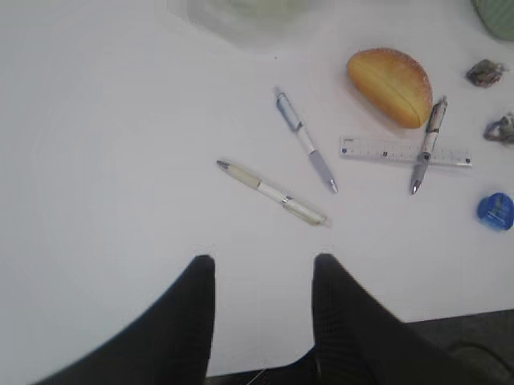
how much to nudge the hand left or right for the blue-grey pen at (293, 120)
A. right 3.9 cm B. left 3.9 cm
A
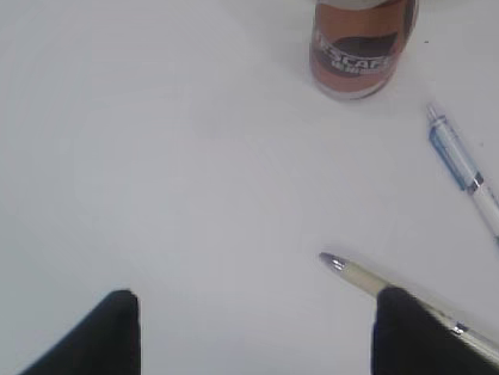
how much to nudge the hand left or right for the blue-grey pen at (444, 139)
A. right 12.3 cm B. left 12.3 cm
A
